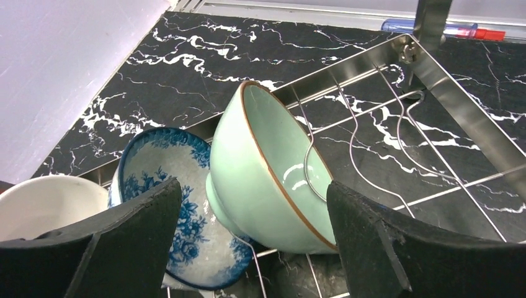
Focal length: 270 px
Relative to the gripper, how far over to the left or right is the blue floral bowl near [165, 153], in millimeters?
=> 70 mm to the left.
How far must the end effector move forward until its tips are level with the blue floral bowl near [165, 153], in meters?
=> Approximately 0.050 m.
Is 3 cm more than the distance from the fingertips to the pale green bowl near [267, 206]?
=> Yes.
